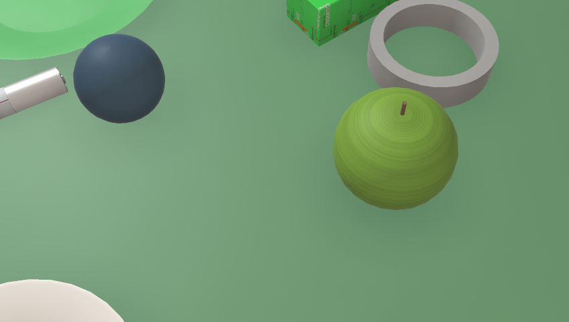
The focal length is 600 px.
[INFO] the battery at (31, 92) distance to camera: 443 mm
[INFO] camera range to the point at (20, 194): 415 mm
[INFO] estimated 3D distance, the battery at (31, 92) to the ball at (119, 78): 90 mm
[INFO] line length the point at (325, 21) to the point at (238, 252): 195 mm
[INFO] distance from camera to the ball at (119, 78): 398 mm
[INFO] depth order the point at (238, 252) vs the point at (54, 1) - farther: The point at (54, 1)
